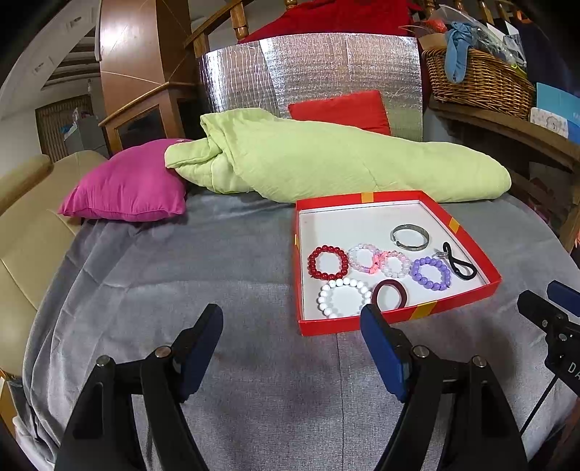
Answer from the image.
Not the pixel distance, the real one: how far is point (462, 147) from point (400, 355)? Measure in millimetres.

622 mm

At what distance from the camera does point (462, 147) appear? Measure in millimetres.

413 mm

What's the depth of point (337, 357) in this frame? Measure in millimetres.

199 mm

From the camera, how far is point (185, 387)? Measure in millimetres.

61 mm

From where this photo was taken, how far away is point (400, 355)? Measure in millimetres.

70 mm

Between point (476, 298) and point (183, 93), how far is it? Measure in millimetres.

1133 mm

what depth is point (183, 93) at
Measure in millimetres.

710 mm

